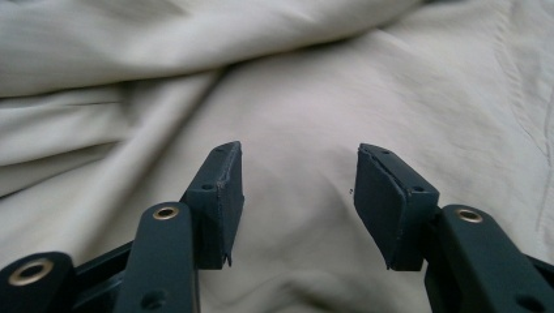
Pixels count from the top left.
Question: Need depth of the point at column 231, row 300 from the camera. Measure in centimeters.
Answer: 9.6 centimeters.

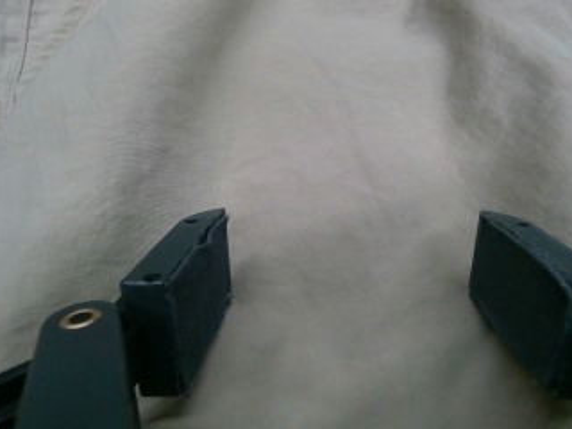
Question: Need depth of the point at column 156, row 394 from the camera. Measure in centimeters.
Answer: 7.3 centimeters.

